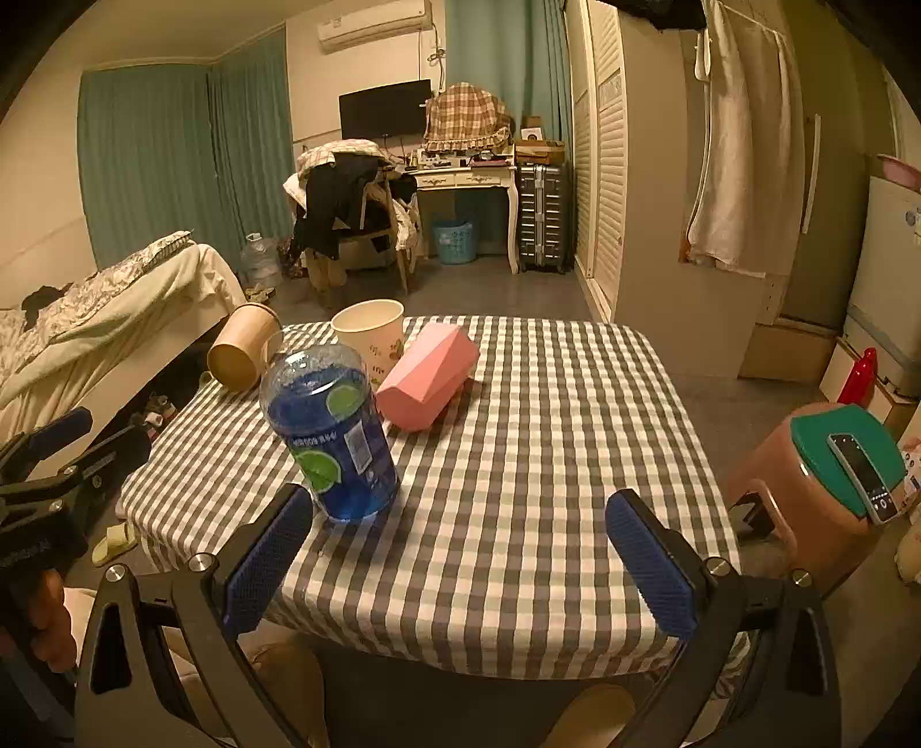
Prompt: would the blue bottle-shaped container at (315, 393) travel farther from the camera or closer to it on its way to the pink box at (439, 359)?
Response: Farther.

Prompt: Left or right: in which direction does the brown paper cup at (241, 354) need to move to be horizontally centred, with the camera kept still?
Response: Right.

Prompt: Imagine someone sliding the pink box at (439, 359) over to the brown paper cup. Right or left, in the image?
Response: Left.

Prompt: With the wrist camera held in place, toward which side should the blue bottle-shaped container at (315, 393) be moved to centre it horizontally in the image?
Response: Right.

